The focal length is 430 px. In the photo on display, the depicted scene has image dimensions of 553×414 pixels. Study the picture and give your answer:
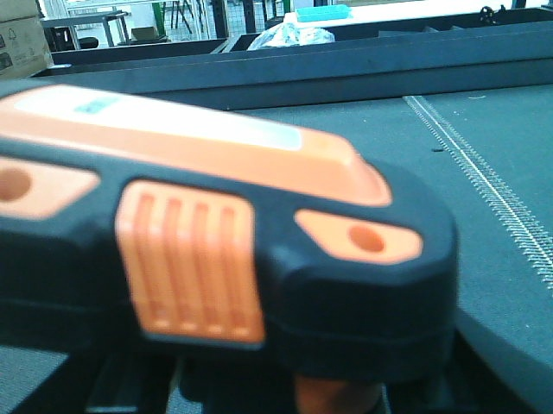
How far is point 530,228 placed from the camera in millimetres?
345

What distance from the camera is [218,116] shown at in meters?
0.09

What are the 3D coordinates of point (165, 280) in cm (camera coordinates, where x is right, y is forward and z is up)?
(-1.6, 6.5, -1.3)

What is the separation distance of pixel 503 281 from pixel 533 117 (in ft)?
1.12

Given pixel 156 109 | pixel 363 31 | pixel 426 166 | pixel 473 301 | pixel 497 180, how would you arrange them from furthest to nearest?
pixel 363 31, pixel 426 166, pixel 497 180, pixel 473 301, pixel 156 109

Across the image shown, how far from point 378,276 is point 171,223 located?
0.03 meters

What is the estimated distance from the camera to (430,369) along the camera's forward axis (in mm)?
72

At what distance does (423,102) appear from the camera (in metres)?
0.65

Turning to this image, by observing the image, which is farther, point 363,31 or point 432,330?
point 363,31

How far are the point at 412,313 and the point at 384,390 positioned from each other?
0.097 ft

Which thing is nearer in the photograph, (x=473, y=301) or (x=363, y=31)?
(x=473, y=301)

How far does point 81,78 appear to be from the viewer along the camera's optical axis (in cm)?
70.5

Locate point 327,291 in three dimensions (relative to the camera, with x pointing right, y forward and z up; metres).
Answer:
(0.008, 0.061, -0.014)

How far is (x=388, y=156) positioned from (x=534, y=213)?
0.548 feet

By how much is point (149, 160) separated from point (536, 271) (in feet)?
1.03

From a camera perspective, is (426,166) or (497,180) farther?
(426,166)

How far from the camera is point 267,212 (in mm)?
68

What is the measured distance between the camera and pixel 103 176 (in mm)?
67

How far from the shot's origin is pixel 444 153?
1.585 ft

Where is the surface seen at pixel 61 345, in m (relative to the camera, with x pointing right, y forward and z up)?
(-0.033, 0.068, -0.024)

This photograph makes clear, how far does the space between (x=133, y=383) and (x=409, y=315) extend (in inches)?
2.11

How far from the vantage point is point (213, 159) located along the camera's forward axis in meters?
0.07

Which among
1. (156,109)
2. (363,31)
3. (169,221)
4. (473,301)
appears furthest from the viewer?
(363,31)
